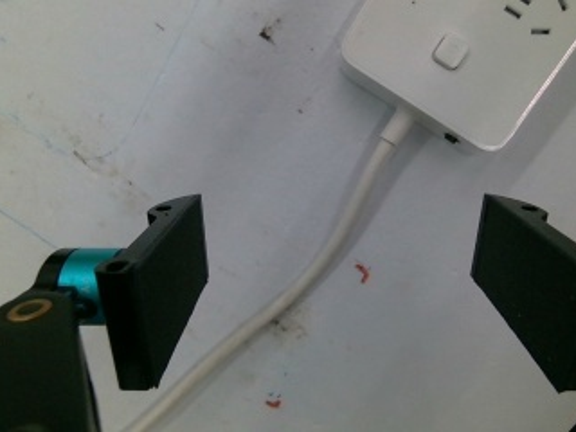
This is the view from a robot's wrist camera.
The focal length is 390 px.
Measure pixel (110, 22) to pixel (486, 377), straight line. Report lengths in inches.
Approx. 11.1in
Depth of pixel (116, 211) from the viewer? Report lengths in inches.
Approx. 9.0in
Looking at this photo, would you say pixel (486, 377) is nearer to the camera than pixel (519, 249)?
No
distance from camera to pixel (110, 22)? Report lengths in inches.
Approx. 8.4in
